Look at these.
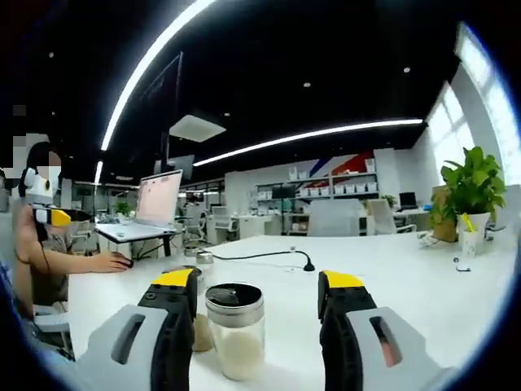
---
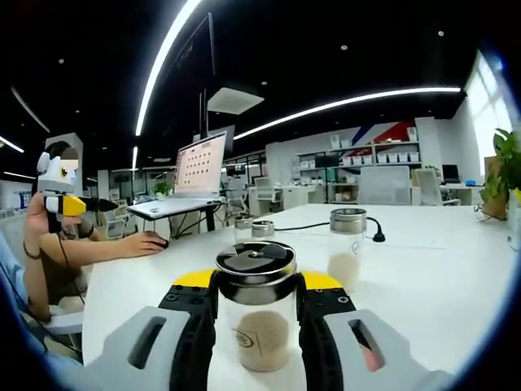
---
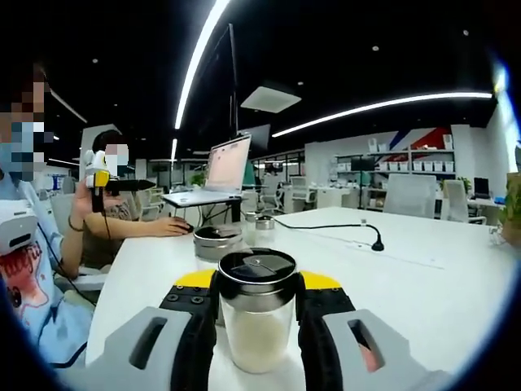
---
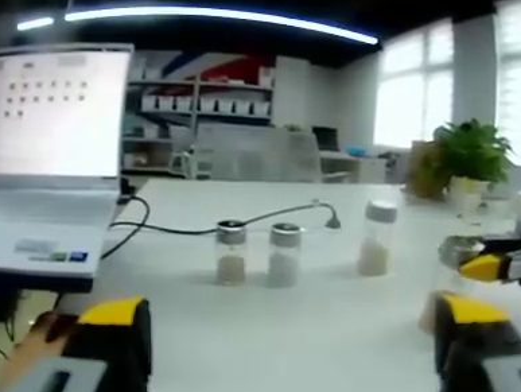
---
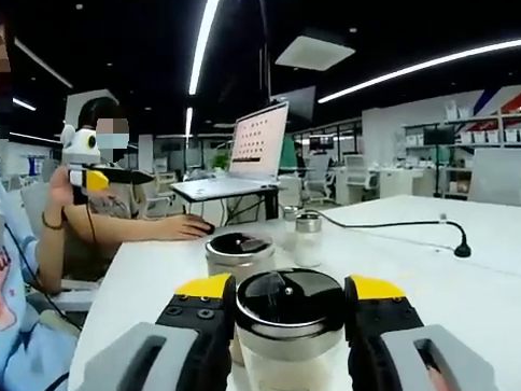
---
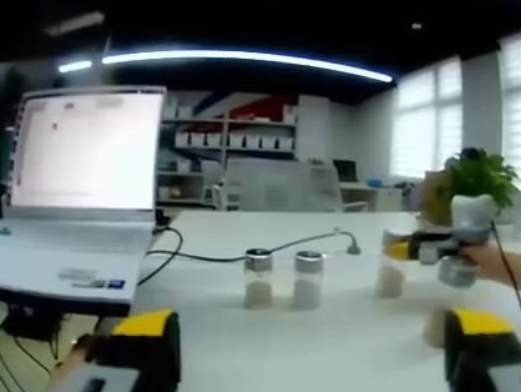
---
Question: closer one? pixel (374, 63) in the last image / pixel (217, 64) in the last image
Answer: pixel (374, 63) in the last image

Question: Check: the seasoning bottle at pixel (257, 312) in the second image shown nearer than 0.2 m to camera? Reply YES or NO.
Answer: YES

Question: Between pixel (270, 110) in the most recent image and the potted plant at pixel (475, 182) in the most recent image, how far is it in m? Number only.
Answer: 4.84

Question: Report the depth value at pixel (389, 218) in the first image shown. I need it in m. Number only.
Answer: 1.45

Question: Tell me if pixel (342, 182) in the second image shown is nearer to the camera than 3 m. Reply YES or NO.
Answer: NO

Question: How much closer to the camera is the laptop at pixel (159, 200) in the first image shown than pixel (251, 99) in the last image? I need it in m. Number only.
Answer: 4.55

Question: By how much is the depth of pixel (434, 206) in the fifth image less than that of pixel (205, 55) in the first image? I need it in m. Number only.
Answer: 0.84

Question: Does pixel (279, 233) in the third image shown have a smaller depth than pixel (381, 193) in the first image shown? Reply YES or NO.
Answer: YES

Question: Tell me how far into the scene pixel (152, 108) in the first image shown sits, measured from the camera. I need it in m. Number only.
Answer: 0.61

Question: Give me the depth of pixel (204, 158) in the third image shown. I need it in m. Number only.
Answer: 5.33

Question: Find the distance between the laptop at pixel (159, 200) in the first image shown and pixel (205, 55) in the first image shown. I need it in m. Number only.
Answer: 1.97

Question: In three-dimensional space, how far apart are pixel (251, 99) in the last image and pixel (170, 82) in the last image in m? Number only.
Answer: 1.80

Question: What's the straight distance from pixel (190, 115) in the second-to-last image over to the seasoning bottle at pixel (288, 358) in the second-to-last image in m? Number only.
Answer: 5.92

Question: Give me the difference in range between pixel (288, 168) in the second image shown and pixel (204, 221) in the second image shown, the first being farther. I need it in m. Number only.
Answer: 4.87

